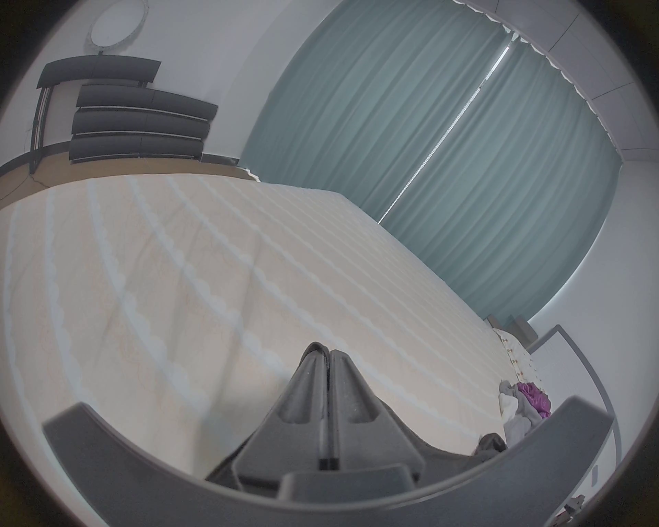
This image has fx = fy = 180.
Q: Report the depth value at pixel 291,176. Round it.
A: 1.53 metres.
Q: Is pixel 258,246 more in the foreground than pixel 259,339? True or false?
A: False.
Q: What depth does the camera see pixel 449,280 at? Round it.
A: 1.27 metres.
